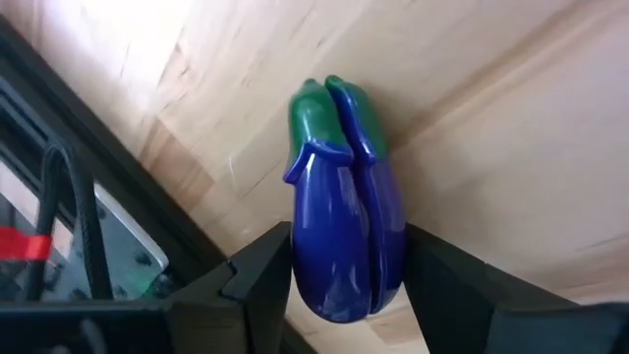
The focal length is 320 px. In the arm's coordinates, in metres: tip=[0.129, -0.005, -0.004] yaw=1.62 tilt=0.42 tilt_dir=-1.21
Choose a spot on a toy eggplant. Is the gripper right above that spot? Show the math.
Toy eggplant: pixel (344, 221)
Where the gripper would land: (346, 235)
Gap right in the picture: about 0.006 m
Gap up in the picture: about 0.022 m
Picture right, in the arm's axes = (cos(yaw), sin(yaw)) = (cos(1.62), sin(1.62)) = (-0.049, 0.999)
Picture up, in the arm's axes = (-sin(yaw), cos(yaw)) = (-0.999, -0.049)
Move = gap right * picture right + gap up * picture up = 0.006 * (-0.049, 0.999) + 0.022 * (-0.999, -0.049) = (-0.022, 0.005) m
Target = tip + move = (0.129, -0.005) + (-0.022, 0.005) = (0.107, 0.000) m
Distance to move = sqrt((-0.022)^2 + 0.005^2) = 0.023 m
Lined up (within 0.02 m)? 0.023 >= 0.02, so no
